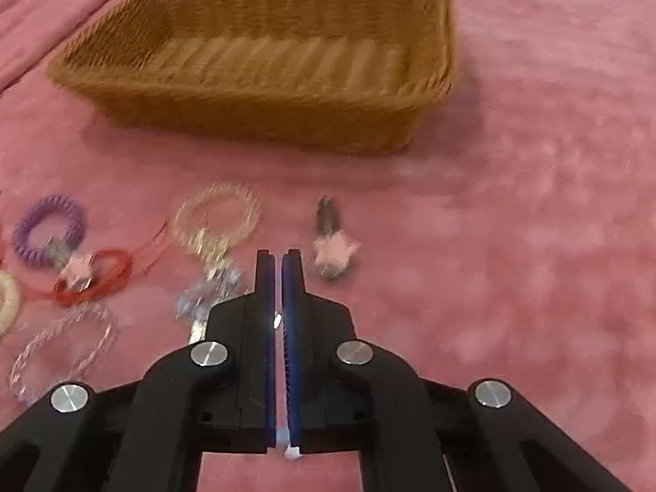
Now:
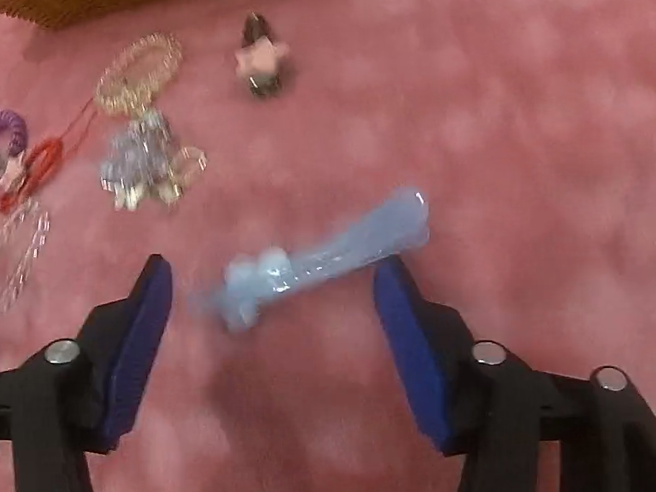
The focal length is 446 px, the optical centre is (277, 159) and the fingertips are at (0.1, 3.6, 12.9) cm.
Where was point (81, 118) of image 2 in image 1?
[154, 242]
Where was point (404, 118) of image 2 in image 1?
[435, 326]
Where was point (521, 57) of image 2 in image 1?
[526, 294]
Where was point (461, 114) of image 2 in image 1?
[476, 329]
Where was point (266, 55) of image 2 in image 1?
[340, 250]
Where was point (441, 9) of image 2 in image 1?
[477, 240]
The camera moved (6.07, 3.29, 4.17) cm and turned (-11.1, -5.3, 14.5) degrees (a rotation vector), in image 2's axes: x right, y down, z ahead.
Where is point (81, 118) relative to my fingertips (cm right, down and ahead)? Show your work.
Match in image 1: (154, 242)
Lens distortion: too large to triangulate
Estimated depth ~ 21.5 cm
Right of the camera ~ -10.2 cm
Down from the camera ~ -2.1 cm
Offset = (right, down, depth) - fingertips = (-10.2, -2.1, 21.5) - (0.1, 3.6, 12.9) = (-10.3, -5.7, 8.6) cm
Is that point where the fingertips would close? no
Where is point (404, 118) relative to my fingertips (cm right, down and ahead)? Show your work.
Match in image 1: (435, 326)
Lens distortion: too large to triangulate
Estimated depth ~ 14.6 cm
Right of the camera ~ 4.3 cm
Down from the camera ~ -1.4 cm
Offset = (right, down, depth) - fingertips = (4.3, -1.4, 14.6) - (0.1, 3.6, 12.9) = (4.2, -5.0, 1.7) cm
Is that point where the fingertips would close? no
